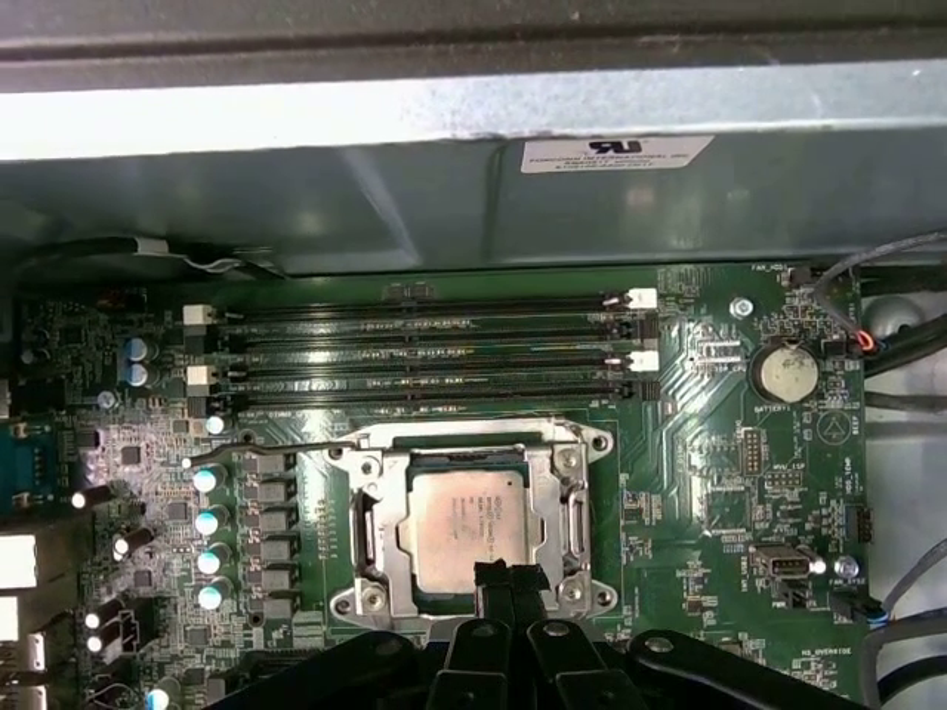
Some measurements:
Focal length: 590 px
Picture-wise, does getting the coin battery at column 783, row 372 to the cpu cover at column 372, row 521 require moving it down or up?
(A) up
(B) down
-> B
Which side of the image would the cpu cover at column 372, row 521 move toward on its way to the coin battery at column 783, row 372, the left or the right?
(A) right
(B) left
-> A
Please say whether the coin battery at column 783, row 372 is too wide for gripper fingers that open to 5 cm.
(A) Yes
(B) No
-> B
